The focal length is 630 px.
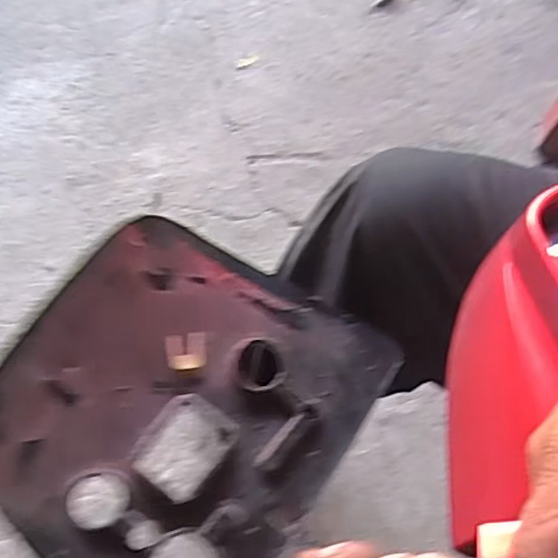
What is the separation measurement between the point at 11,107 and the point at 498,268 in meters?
1.000

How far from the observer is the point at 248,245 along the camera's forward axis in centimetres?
103.7

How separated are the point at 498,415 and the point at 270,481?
0.744 ft

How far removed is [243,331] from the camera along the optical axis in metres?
0.204

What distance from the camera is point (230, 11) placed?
4.080 feet

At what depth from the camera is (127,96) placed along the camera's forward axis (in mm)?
1154

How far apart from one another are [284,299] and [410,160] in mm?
331

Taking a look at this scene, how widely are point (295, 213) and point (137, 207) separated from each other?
267mm

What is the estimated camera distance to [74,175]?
1070 millimetres

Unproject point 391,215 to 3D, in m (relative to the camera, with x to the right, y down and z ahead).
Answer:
(0.082, -0.045, 0.498)

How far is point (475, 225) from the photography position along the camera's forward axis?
0.491 m

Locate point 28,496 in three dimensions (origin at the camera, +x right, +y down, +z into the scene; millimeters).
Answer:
(-75, 66, 174)

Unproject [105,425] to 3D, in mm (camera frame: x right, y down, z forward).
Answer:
(-54, 46, 186)

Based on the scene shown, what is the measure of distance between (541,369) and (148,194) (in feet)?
2.668

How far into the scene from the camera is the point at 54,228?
3.368ft

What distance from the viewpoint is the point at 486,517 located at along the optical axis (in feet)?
1.124

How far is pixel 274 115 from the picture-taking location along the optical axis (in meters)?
1.147
